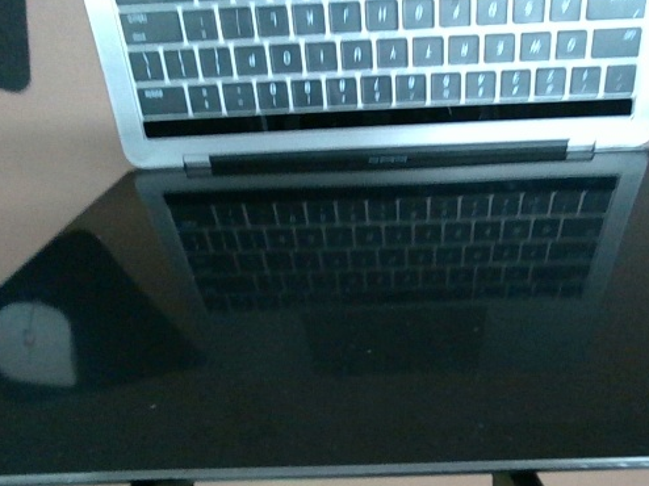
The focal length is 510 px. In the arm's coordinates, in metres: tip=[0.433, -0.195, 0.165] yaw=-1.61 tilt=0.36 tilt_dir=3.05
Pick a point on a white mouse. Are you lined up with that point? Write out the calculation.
White mouse: pixel (33, 334)
Where the gripper would land: (364, 244)
Gap right in the image ≈ -0.106 m
Gap up in the image ≈ 0.033 m (as if seen from straight overhead; perspective puts the point's pixel below the landing spot)
Image right, in the arm's axes = (cos(yaw), sin(yaw)) = (cos(-1.61), sin(-1.61)) = (-0.039, -0.999)
Image up, in the arm's axes = (-sin(yaw), cos(yaw)) = (0.999, -0.039)
Move = gap right * image right + gap up * image up = -0.106 * (-0.039, -0.999) + 0.033 * (0.999, -0.039) = (0.037, 0.105) m
Goal = tip + move = (0.433, -0.195) + (0.037, 0.105) = (0.470, -0.090) m
Distance to move = sqrt(0.037^2 + 0.105^2) = 0.111 m
Lined up (within 0.02 m)? 0.111 >= 0.02, so no
